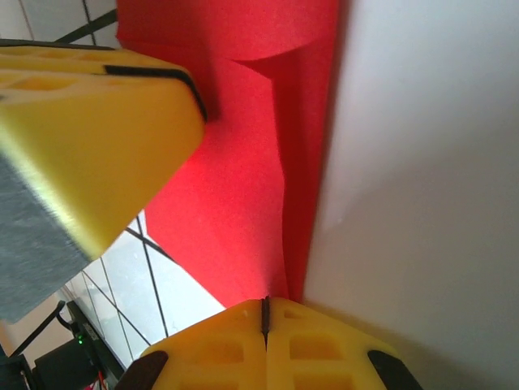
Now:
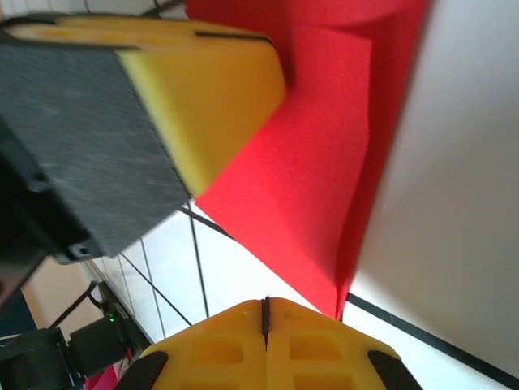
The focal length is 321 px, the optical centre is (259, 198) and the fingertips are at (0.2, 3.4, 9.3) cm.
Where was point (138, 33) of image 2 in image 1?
[33, 72]
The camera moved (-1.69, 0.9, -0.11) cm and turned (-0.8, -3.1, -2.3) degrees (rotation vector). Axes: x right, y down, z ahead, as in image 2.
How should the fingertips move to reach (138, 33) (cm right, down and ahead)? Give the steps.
Same point in image 1: (33, 72)
Lens distortion: small
Corrected for the turn = (33, 72) rotated by (0.8, 3.1, 2.3) degrees = (62, 63)
Parallax in x = 62 - 138 = -76 px
Pixels from centre = 62 - 259 = -197 px
Depth = (focal length * move right - pixels from centre * move ahead) / parallax = (321 * (-1.69) - (-197) * (-0.11)) / (-76) = (-542.49 - 21.67) / (-76) = -564.16 / (-76) = 7.4 cm
Right of the camera = (x - centre x) * depth / focal length = (138 - 259) * 7.4 / 321 = -2.8 cm
Down from the camera = (y - centre y) * depth / focal length = (33 - 198) * 7.4 / 321 = -3.8 cm
From the fingertips = (right, down, depth) - fingertips = (-2.8, -3.8, 7.4) - (0.2, 3.4, 9.3) = (-3.0, -7.2, -1.9) cm
Would the fingertips close on that exact spot? no
